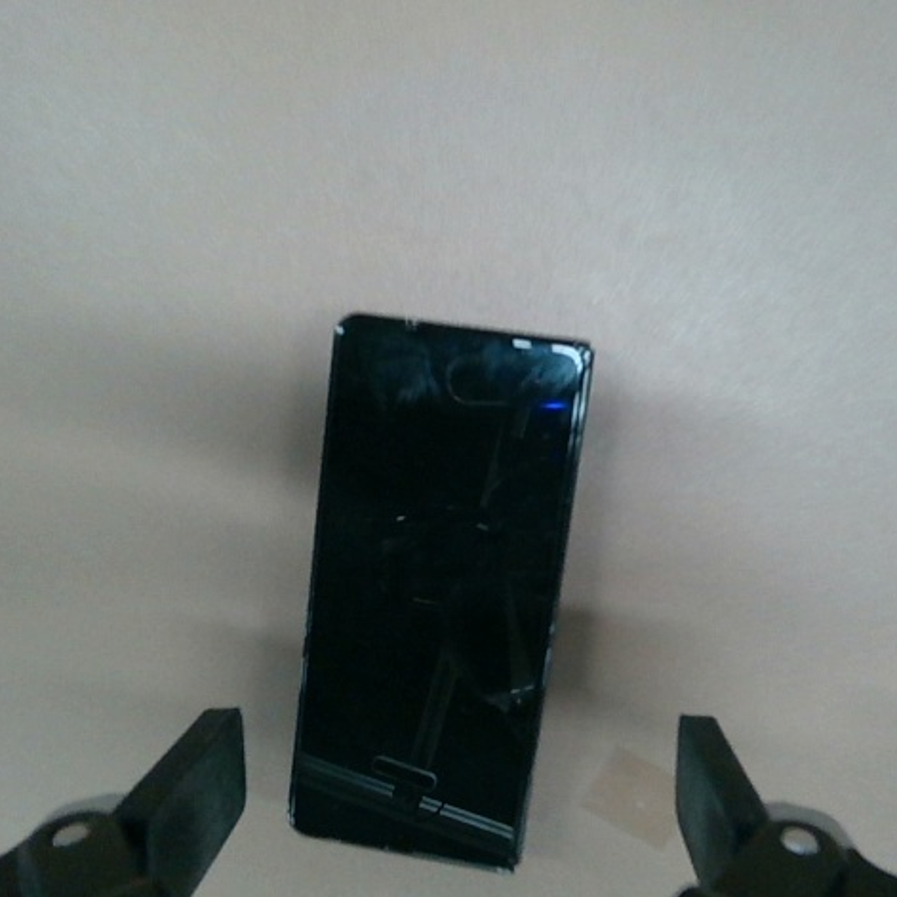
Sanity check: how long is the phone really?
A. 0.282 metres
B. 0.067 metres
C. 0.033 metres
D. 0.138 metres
D

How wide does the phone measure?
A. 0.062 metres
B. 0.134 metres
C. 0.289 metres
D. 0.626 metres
A

